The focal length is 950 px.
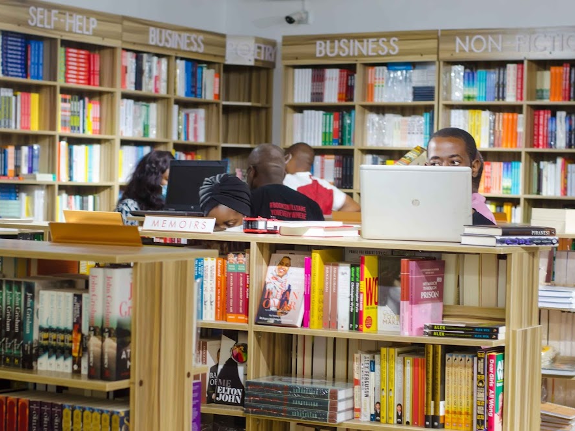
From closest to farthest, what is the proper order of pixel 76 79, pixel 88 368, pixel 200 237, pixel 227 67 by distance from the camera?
pixel 88 368
pixel 200 237
pixel 76 79
pixel 227 67

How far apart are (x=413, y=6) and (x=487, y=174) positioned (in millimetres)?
1672

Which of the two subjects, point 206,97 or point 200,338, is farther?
point 206,97

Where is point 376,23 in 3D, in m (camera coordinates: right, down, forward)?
(0.77, -1.67, 8.24)

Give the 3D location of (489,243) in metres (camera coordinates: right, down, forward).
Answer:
(0.72, 0.10, 3.39)

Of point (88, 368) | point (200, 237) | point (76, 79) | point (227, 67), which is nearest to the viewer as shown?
point (88, 368)

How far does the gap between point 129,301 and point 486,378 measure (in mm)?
1483

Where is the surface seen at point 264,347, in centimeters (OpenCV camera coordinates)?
(-10, 54, 386)

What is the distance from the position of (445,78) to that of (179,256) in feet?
16.9

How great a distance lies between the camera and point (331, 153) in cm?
818

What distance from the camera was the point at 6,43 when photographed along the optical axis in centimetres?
664

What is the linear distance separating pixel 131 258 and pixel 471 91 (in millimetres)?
5335

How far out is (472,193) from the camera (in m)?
3.99

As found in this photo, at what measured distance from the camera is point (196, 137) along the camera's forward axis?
807 centimetres

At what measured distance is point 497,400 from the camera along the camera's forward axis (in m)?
3.46

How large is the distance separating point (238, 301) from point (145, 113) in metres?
4.05

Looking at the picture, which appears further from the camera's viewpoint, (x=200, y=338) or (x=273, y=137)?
(x=273, y=137)

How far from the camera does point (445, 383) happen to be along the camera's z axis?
3537mm

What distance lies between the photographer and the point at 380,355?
365 centimetres

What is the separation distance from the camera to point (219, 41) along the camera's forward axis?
807cm

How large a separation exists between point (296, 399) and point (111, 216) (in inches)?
39.6

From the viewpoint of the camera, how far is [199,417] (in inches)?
115

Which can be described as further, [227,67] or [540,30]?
[227,67]
